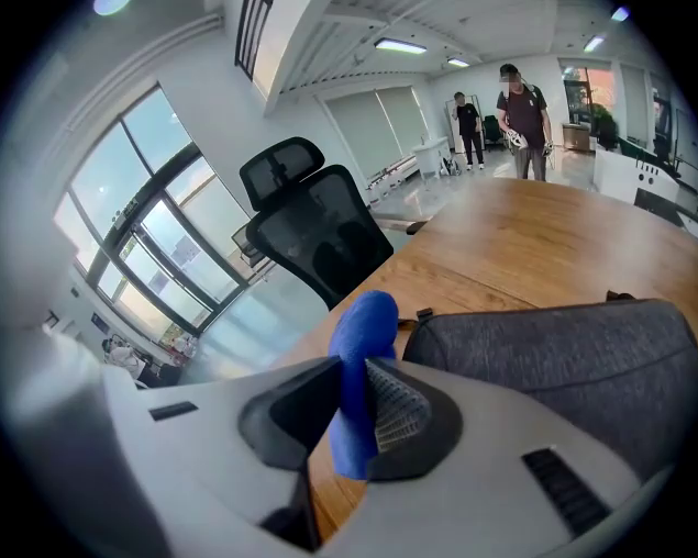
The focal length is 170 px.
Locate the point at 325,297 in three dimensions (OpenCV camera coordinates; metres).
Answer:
(-0.099, 0.078, 0.701)

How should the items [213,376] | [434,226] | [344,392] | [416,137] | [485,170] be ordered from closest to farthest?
[344,392] < [434,226] < [213,376] < [485,170] < [416,137]

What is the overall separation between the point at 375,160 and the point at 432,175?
1.407 metres

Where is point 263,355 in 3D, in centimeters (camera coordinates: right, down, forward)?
(-113.2, 101.5, 195.0)

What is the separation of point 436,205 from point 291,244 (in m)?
2.738

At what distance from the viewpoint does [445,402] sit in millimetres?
51

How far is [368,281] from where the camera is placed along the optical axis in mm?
402

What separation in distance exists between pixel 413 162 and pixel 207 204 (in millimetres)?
4781

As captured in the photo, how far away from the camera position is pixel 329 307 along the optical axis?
2.341ft

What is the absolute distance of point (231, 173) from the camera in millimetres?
2111

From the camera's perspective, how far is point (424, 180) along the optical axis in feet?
11.220

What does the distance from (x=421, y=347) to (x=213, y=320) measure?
4.161 metres

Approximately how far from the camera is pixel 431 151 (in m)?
2.858

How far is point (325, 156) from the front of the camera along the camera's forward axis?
9.238 feet

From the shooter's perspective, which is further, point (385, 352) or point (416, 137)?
point (416, 137)

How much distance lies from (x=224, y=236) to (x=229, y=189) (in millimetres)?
897

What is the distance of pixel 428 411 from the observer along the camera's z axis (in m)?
0.050

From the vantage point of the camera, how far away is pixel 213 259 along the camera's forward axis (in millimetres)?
2683

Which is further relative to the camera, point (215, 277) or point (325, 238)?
point (215, 277)

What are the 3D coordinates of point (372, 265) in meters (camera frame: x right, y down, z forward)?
(0.109, -0.065, 0.774)

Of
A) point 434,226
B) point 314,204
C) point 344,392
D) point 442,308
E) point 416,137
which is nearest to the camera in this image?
point 344,392

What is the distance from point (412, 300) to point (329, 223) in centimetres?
51.0

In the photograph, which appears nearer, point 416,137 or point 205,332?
point 205,332
